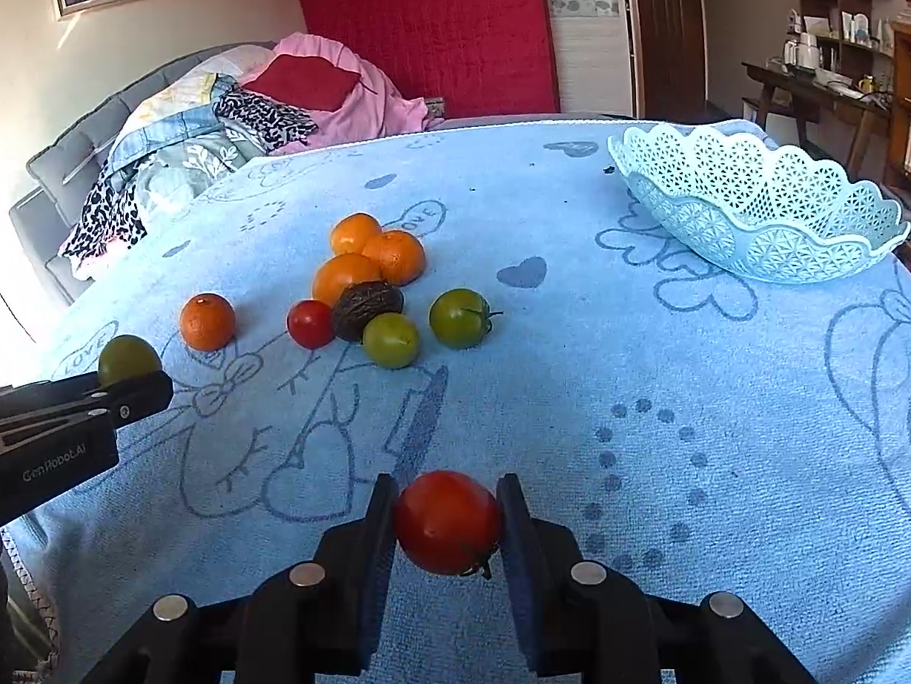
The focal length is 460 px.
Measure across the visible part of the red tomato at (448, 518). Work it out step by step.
Real size ~ 2.7 cm
Edges: (448, 470), (448, 576)
Size in pixels = 576 - 470 = 106 px
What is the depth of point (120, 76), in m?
1.39
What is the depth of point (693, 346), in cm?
20.0
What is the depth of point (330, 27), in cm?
260.8
